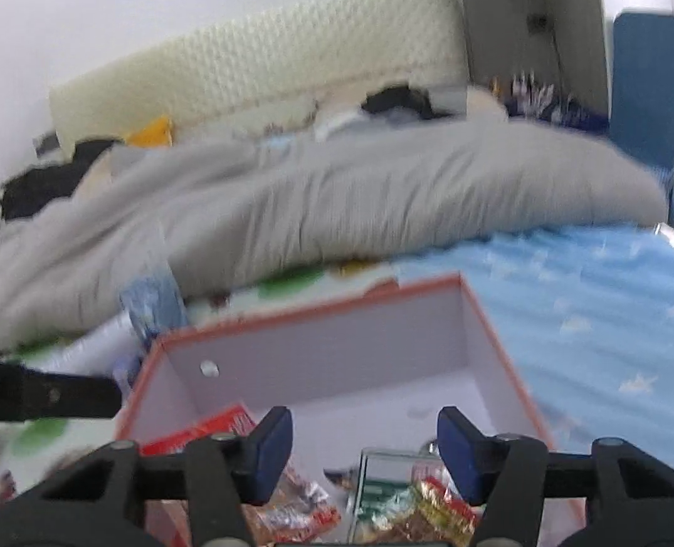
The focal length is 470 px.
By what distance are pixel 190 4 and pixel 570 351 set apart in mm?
1947

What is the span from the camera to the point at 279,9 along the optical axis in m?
1.650

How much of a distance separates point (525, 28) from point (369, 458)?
197.6 cm

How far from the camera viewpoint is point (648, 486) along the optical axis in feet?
0.218

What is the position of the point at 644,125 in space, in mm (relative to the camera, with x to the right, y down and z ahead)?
(1028, -529, 1272)

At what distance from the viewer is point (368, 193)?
2.361ft

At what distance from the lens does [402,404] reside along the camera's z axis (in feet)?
1.474

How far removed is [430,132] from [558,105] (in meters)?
1.081

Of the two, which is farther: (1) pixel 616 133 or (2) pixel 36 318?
(1) pixel 616 133

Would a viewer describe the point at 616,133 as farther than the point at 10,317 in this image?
Yes

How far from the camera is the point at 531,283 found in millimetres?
567

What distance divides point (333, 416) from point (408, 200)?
1.230ft

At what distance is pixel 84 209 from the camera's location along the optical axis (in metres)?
0.808

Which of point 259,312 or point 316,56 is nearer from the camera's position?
point 259,312

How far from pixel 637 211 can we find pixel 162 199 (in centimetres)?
84.1

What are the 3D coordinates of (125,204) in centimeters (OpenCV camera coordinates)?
(-41.3, -13.9, 83.5)

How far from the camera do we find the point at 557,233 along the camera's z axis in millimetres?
656

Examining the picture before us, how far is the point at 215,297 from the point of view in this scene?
0.746 m

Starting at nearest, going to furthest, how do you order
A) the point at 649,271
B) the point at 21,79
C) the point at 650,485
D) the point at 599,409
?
the point at 650,485 < the point at 599,409 < the point at 649,271 < the point at 21,79

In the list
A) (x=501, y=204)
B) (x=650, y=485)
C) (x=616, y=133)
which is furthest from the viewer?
(x=616, y=133)

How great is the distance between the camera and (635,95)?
1.273m

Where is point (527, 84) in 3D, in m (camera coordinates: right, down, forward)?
(0.815, -0.842, 1.793)

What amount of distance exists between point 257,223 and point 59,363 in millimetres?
370
